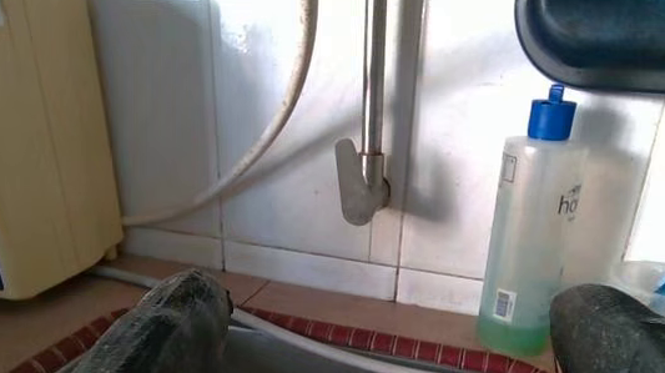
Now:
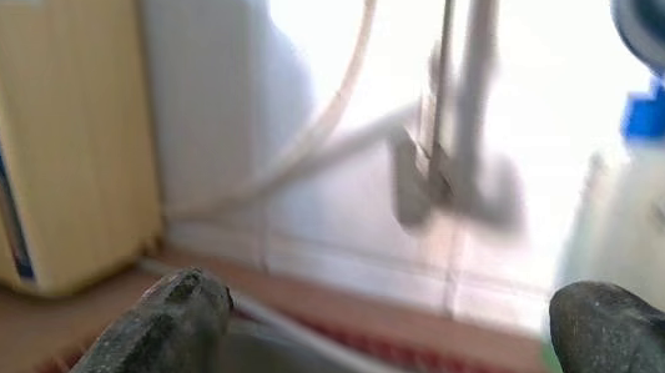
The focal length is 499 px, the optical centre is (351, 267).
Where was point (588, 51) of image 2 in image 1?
[500, 66]
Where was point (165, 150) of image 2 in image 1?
[122, 161]
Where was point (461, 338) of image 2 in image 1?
[407, 321]
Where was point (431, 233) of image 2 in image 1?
[375, 230]
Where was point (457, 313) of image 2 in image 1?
[401, 298]
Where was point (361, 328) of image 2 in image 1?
[317, 318]
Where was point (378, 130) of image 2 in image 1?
[325, 138]
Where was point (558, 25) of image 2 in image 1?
[474, 44]
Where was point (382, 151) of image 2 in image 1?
[329, 157]
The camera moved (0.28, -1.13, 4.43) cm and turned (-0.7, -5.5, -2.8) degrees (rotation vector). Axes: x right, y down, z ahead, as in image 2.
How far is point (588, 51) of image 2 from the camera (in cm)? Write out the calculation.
Same point in image 1: (500, 66)
Lens distortion: small
Corrected for the turn = (500, 66) rotated by (0.7, 5.5, 2.8) degrees = (565, 61)
Parallax in x = 565 − 588 = -23 px
Pixels from centre = 565 − 351 = 214 px
Depth = (focal length × move right − pixels from centre × move ahead) ÷ parallax = (499 × 0.28 − 214 × 4.43) ÷ (-23) = (139.72 − 948.02) ÷ (-23) = -808.3 ÷ (-23) = 35.1 cm
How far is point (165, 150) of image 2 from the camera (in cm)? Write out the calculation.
Same point in image 1: (122, 161)
Lens distortion: small
Corrected for the turn = (122, 161) rotated by (0.7, 5.5, 2.8) degrees = (182, 149)
Parallax in x = 182 − 165 = 17 px
Pixels from centre = 182 − 351 = -169 px
Depth = (focal length × move right − pixels from centre × move ahead) ÷ parallax = (499 × 0.28 − (-169) × 4.43) ÷ 17 = (139.72 − (-748.67)) ÷ 17 = 888.39 ÷ 17 = 52.3 cm
